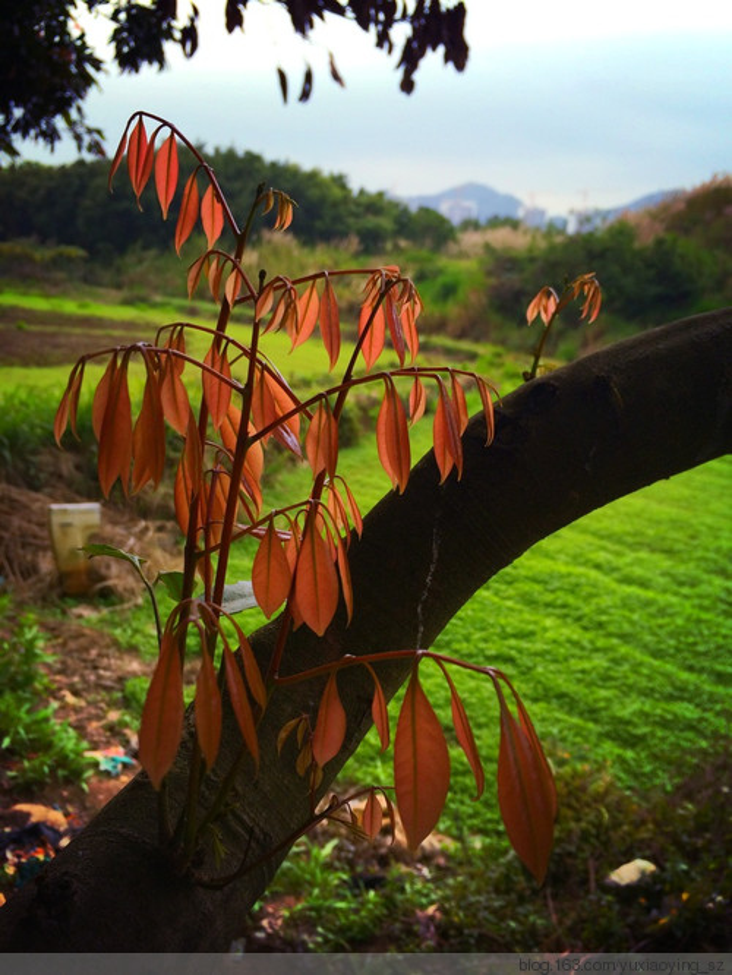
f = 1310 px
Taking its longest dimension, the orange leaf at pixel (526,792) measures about 11.2 cm.
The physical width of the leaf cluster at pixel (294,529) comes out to 35.1 cm.
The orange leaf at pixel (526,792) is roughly 3.1 cm across.
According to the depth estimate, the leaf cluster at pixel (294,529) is 84.4 cm from the camera.
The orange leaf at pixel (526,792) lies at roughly 74.0 cm from the camera.
